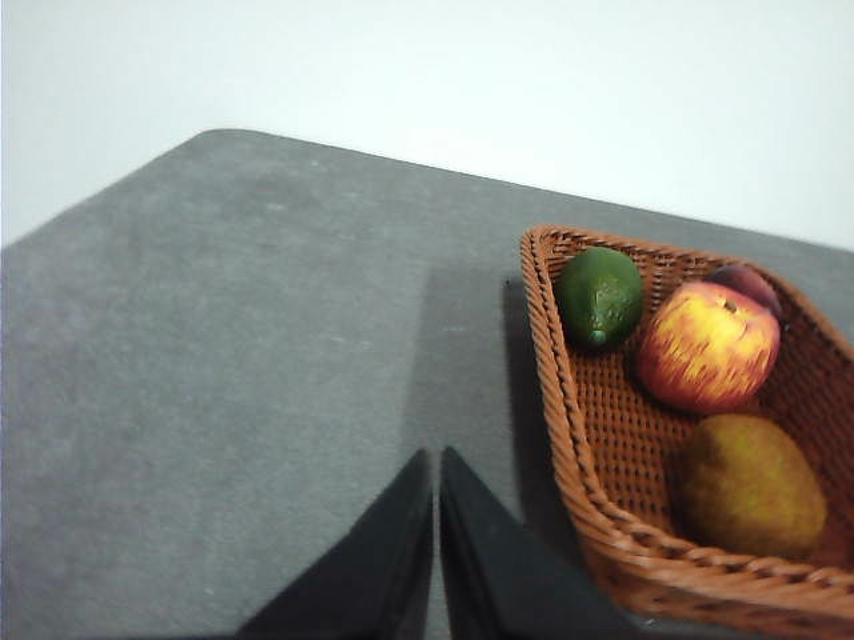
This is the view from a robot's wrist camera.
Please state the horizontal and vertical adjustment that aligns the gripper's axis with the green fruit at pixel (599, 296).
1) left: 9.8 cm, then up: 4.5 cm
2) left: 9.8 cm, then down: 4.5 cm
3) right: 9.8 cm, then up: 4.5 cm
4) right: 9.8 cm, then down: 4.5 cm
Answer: 4) right: 9.8 cm, then down: 4.5 cm
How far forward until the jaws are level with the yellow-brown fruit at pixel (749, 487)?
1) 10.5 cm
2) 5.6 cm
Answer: 1) 10.5 cm
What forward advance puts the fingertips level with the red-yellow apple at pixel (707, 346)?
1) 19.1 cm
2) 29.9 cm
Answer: 1) 19.1 cm
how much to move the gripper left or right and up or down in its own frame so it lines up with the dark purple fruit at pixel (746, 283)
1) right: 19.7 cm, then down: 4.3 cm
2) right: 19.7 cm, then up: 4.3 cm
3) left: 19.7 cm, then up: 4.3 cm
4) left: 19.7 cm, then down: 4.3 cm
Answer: 1) right: 19.7 cm, then down: 4.3 cm
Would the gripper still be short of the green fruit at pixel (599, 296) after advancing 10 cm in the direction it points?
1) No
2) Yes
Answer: 2) Yes
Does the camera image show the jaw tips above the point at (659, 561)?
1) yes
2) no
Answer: 1) yes
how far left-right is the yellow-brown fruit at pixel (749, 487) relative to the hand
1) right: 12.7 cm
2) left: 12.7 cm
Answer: 1) right: 12.7 cm
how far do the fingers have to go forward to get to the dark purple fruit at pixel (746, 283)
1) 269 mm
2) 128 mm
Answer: 1) 269 mm
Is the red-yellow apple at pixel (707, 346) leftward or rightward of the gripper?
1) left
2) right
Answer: 2) right
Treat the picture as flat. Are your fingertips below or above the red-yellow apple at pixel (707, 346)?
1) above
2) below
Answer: 2) below
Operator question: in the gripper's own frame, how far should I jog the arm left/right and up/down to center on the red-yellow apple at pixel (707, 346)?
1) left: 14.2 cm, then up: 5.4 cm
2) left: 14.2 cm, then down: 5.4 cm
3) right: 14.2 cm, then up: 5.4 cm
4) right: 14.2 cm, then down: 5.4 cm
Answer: 4) right: 14.2 cm, then down: 5.4 cm
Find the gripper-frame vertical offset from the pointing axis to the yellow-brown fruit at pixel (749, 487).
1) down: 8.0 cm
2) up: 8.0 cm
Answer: 1) down: 8.0 cm
